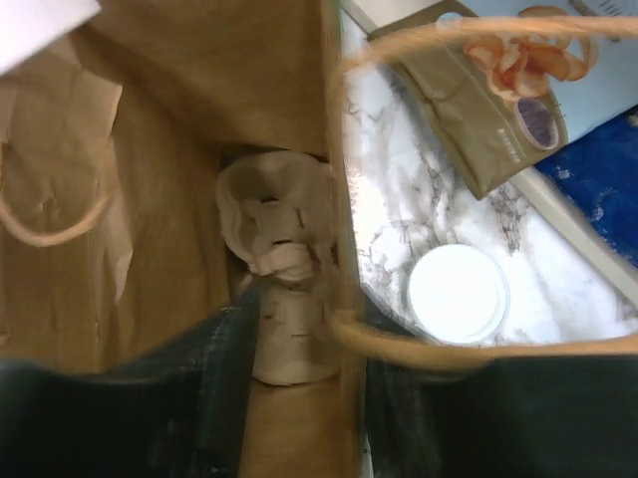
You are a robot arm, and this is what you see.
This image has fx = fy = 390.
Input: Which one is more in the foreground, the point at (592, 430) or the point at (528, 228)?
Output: Closer: the point at (592, 430)
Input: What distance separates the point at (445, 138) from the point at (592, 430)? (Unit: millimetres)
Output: Straight line: 353 millimetres.
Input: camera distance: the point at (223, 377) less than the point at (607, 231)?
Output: Yep.
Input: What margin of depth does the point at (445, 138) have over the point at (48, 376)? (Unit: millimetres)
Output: The gap is 316 millimetres.
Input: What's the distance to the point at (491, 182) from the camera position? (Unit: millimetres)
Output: It's roughly 343 millimetres from the lens.
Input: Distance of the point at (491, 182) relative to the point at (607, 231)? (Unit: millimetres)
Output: About 106 millimetres apart.
